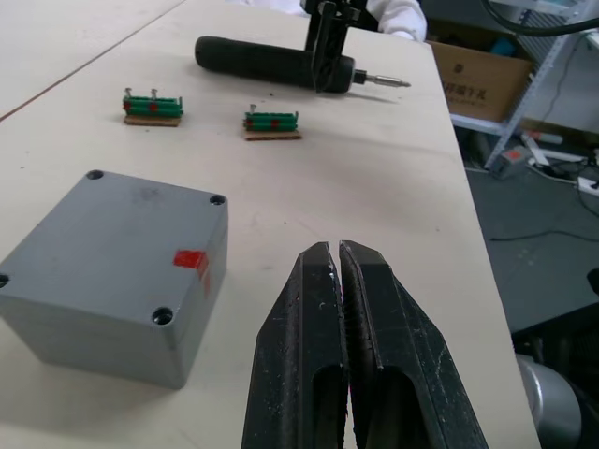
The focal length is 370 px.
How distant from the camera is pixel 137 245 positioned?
0.154 m

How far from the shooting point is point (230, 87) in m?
0.378

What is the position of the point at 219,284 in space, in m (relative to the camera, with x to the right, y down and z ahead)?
(-0.044, 0.034, 0.199)

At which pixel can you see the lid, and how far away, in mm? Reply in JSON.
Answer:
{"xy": [108, 224], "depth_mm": 159}

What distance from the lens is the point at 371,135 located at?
36.0 cm

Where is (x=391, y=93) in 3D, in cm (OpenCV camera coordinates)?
(10.8, -15.4, 43.8)

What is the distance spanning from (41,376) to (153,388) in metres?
0.049

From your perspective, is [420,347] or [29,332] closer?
[420,347]

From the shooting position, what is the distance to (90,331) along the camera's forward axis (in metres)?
0.138

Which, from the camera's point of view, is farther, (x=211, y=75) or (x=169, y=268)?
(x=211, y=75)

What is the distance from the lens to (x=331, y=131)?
35.1 centimetres

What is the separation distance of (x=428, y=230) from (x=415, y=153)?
0.106 metres

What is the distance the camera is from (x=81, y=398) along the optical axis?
157mm

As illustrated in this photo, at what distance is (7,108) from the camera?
29.4 centimetres

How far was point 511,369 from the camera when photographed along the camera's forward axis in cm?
20.2

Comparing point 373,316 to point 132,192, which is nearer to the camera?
point 373,316

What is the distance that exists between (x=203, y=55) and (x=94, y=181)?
0.250 meters

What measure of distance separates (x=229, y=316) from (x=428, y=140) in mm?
277
